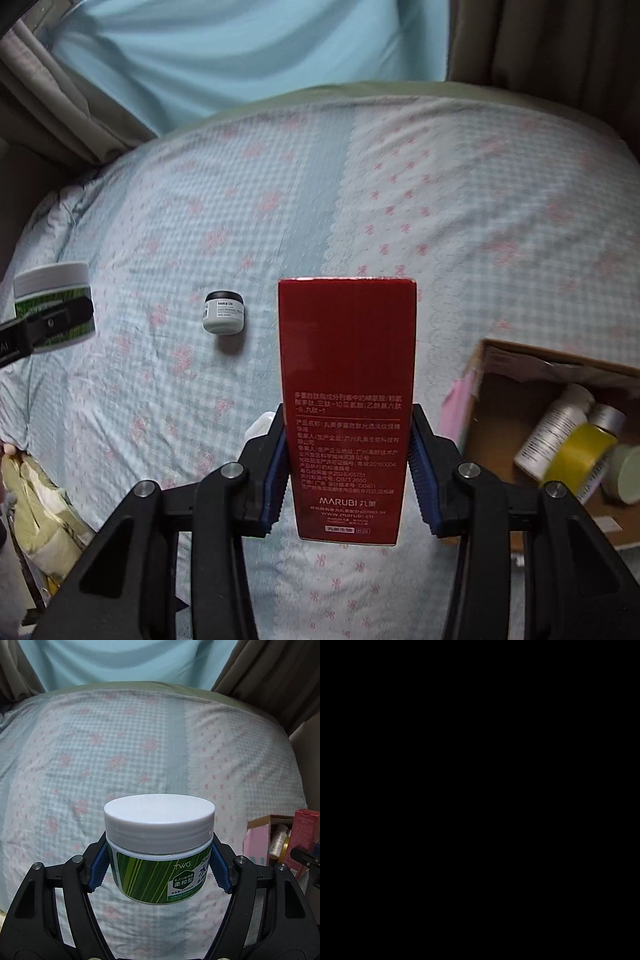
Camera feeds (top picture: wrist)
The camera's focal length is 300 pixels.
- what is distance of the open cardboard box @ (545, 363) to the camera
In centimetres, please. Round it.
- 20 cm
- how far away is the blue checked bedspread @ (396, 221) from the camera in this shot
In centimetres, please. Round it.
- 38 cm
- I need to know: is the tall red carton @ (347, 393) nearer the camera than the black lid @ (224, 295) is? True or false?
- True
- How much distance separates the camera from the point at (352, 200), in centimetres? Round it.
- 41 cm
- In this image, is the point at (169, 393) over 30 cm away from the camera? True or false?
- True
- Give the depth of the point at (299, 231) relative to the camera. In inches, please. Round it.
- 17 in
